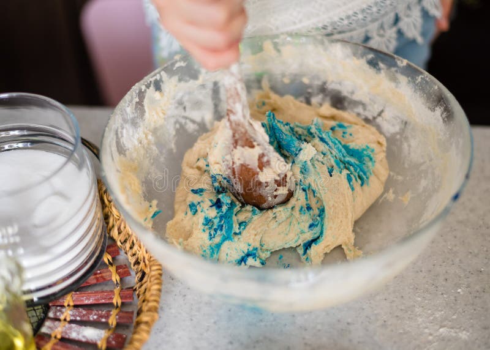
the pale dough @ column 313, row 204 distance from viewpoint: 48.8 cm
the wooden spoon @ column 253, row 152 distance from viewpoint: 47.5 cm
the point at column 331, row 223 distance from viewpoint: 47.4 cm
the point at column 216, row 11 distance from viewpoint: 39.7 cm
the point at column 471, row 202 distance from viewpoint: 51.7 cm
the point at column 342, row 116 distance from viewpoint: 53.9 cm
